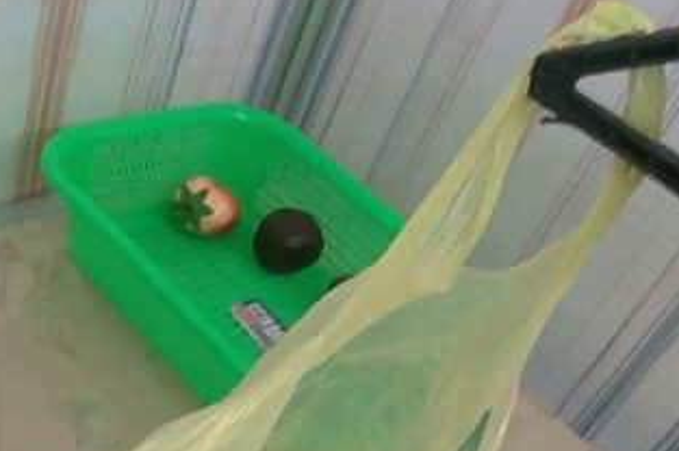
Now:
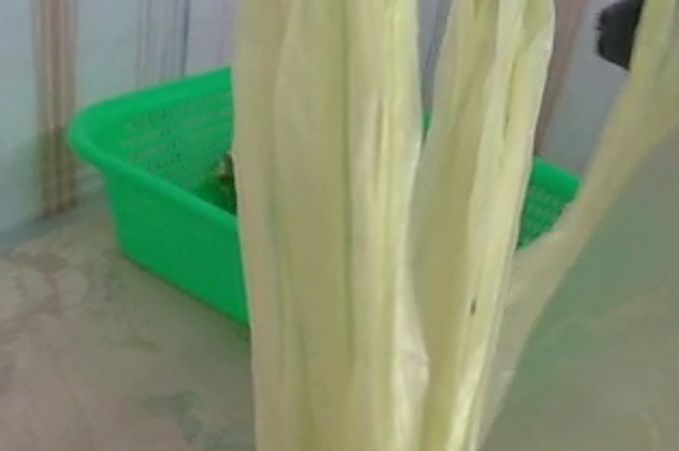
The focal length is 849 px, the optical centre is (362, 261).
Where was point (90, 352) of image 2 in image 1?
[18, 347]
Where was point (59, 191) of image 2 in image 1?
[33, 181]
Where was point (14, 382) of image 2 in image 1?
out of view
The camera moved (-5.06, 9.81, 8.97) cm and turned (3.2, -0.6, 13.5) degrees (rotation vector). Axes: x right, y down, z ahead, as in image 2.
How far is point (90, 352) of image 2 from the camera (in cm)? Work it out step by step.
Match in image 1: (18, 347)
Lens distortion: small
Corrected for the turn = (18, 347) rotated by (-3.2, 0.6, -13.5) degrees = (60, 472)
Shift in y = 472 - 352 = 120 px
Pixels from centre = 472 - 261 = 211 px
Depth = (focal length * move down - pixels from centre * move ahead) / shift = (849 * 9.81 - 211 * 8.97) / 120 = (8328.69 - 1892.67) / 120 = 6436.02 / 120 = 53.6 cm
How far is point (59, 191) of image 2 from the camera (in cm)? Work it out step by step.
Match in image 1: (33, 181)
Lens distortion: small
Corrected for the turn = (33, 181) rotated by (-3.2, 0.6, -13.5) degrees = (40, 306)
Shift in y = 306 - 191 = 115 px
Pixels from centre = 306 - 261 = 45 px
Depth = (focal length * move down - pixels from centre * move ahead) / shift = (849 * 9.81 - 45 * 8.97) / 115 = (8328.69 - 403.65) / 115 = 7925.04 / 115 = 68.9 cm
